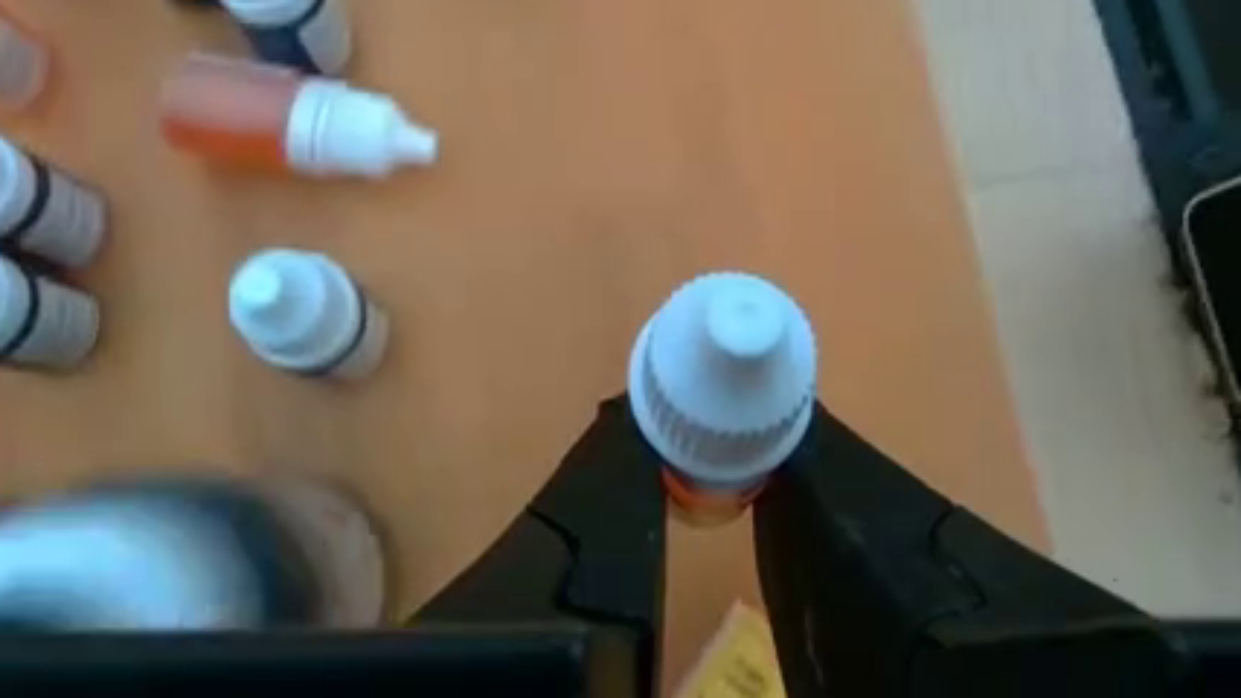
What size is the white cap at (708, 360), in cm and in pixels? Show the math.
Actual size ~ 1.7 cm
Edges: (660, 311), (795, 447)
Size in pixels = sqrt((795 - 660)**2 + (447 - 311)**2) = 192 px
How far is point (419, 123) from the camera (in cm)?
18.7
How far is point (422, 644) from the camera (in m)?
0.04
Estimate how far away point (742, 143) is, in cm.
18.2
